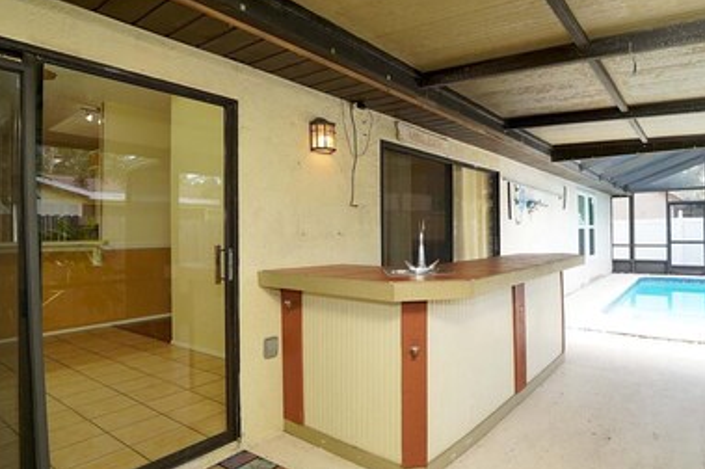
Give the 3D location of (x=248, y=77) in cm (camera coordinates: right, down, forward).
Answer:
(-59, -100, 284)

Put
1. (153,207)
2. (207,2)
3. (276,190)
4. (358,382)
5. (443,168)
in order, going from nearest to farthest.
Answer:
(207,2), (358,382), (276,190), (443,168), (153,207)

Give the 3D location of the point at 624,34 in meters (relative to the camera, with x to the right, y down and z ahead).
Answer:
(1.63, -1.20, 2.15)

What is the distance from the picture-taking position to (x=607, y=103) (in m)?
3.49

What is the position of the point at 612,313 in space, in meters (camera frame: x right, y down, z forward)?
(4.34, 1.31, 6.14)

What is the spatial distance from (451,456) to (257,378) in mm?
1291

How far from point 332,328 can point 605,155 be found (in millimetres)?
4558

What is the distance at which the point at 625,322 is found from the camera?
5.46 metres

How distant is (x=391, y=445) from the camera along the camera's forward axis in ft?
7.55

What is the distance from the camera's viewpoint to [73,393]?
3.80 m

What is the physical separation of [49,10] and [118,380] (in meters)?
2.97

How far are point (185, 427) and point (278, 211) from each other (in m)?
1.51

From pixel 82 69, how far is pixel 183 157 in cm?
207

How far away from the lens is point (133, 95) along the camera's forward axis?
3.95m

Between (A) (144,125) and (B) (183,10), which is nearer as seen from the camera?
(B) (183,10)

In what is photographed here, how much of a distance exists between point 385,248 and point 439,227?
1.00m

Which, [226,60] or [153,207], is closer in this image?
[226,60]

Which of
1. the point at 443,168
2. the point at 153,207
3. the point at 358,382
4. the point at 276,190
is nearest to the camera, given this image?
the point at 358,382

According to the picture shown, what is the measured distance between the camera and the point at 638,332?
485 cm

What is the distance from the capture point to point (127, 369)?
4.37 meters

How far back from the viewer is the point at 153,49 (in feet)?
8.09

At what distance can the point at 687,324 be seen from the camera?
513cm
